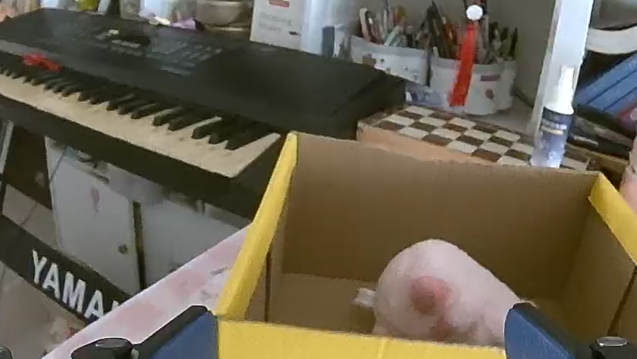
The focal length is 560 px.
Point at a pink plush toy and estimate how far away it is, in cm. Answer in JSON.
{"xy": [432, 292], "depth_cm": 30.8}
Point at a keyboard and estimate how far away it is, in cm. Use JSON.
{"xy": [193, 111], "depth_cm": 69.7}
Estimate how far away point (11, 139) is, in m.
1.046
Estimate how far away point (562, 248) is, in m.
0.408
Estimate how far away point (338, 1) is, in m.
0.923
